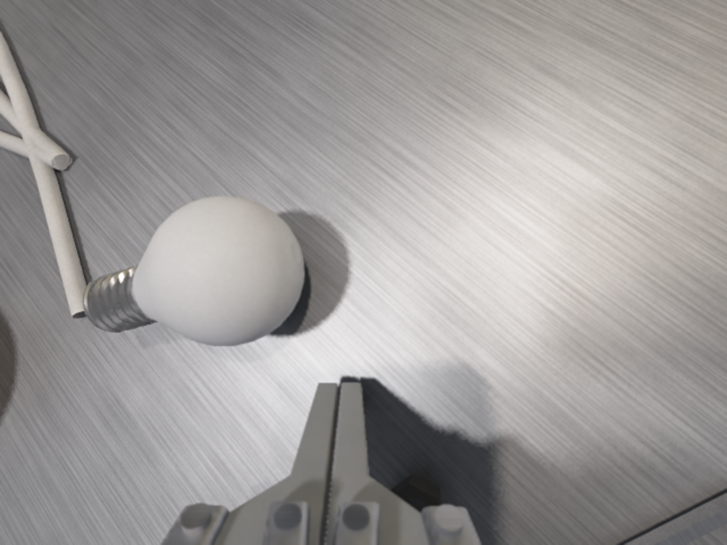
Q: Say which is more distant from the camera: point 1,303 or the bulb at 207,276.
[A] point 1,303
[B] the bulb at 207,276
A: [A]
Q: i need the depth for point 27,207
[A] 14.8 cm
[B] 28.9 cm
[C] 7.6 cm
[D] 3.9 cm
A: [A]
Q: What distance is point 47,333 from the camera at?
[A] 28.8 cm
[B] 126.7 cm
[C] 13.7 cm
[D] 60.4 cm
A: [C]
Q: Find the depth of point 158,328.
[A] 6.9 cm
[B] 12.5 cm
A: [B]
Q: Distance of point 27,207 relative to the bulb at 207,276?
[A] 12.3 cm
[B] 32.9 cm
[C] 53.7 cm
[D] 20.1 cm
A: [A]
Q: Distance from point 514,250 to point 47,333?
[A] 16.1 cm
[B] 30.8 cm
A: [A]
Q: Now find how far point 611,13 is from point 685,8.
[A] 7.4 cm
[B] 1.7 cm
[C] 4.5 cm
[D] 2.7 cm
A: [B]
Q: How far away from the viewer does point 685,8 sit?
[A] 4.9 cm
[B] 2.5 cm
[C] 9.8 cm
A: [C]
